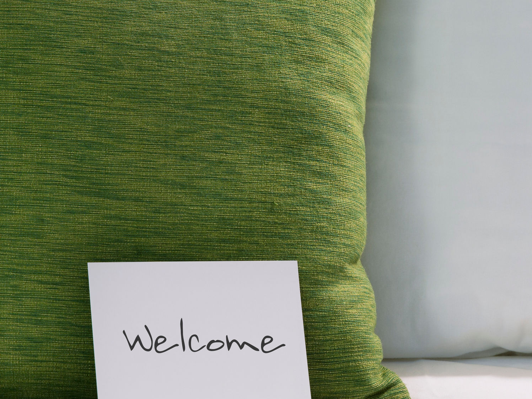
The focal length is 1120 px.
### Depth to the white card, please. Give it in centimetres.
74.8 cm.

